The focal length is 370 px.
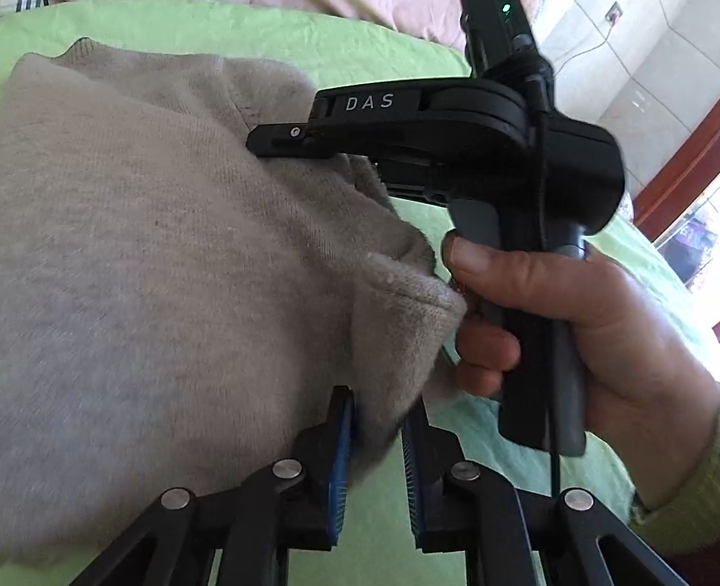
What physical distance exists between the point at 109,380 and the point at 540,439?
0.550 feet

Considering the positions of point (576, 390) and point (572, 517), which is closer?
point (572, 517)

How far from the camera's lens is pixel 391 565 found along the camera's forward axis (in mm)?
120

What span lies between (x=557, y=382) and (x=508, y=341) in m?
0.03

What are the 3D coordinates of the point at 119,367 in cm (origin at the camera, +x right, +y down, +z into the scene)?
(-8.8, 2.6, 11.4)

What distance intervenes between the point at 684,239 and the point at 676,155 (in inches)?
18.12

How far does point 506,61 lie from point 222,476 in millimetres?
184

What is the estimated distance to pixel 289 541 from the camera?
2.62 inches

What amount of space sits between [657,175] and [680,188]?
0.468 feet

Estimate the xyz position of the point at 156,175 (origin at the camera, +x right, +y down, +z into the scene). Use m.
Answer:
(-0.096, -0.056, 0.151)

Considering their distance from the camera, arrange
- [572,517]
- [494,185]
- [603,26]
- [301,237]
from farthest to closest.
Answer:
[603,26], [301,237], [494,185], [572,517]

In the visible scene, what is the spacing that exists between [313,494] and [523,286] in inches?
3.80

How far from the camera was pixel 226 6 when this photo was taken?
1.025 feet

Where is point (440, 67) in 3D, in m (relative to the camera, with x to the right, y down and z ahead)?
(0.117, -0.344, 0.485)

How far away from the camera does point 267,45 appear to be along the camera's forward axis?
12.80 inches

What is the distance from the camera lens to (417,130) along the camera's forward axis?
0.411ft

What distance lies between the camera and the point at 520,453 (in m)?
0.17

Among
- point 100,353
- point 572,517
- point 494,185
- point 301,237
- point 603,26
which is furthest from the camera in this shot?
point 603,26

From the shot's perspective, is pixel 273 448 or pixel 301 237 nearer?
pixel 273 448

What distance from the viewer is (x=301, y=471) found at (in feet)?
0.26

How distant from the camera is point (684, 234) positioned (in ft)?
4.61

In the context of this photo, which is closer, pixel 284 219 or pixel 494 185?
pixel 494 185

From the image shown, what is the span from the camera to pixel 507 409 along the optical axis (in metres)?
0.14
